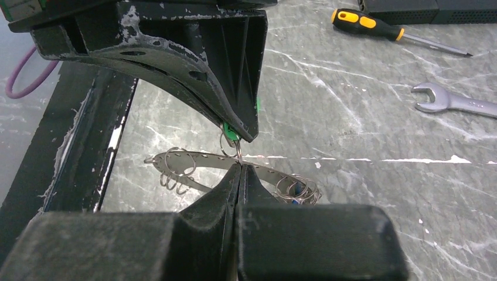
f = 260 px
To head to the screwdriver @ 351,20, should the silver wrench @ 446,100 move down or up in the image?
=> Up
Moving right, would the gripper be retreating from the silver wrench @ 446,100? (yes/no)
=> No
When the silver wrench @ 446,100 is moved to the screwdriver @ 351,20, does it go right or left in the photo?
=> Left
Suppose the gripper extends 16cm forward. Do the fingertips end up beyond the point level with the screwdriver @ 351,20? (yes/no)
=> No
